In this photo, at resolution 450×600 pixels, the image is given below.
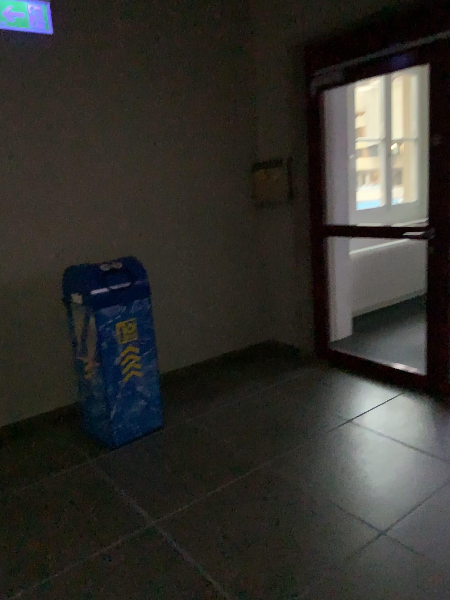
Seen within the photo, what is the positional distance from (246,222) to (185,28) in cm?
153

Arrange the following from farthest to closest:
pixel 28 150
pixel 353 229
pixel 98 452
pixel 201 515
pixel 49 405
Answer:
pixel 353 229 → pixel 49 405 → pixel 28 150 → pixel 98 452 → pixel 201 515

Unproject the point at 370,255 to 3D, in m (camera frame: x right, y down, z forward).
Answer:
(1.41, -0.37, 4.80)

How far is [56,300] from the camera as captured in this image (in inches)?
130

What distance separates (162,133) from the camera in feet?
11.8

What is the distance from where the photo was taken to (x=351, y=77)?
3.38 metres

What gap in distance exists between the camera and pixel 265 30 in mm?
3789

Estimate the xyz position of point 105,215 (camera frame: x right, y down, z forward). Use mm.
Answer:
(-816, -536, 3430)

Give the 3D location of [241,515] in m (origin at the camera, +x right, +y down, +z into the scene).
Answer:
(0.08, 1.00, 2.23)

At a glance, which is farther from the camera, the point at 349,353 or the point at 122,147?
the point at 349,353

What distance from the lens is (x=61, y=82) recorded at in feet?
10.3

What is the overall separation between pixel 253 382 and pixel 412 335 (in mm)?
1901

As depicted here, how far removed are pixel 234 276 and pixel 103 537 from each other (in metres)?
2.43

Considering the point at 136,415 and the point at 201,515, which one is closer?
the point at 201,515

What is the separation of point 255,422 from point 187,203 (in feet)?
5.65

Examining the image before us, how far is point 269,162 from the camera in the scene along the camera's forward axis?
403 centimetres

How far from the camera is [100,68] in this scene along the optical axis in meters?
3.27

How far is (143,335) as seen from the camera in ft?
9.61

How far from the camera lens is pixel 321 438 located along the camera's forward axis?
2.84m

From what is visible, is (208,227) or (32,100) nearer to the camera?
(32,100)

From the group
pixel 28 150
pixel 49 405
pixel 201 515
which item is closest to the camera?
pixel 201 515

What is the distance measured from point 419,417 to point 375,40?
2377 millimetres

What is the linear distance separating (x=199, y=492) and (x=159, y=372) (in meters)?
1.56
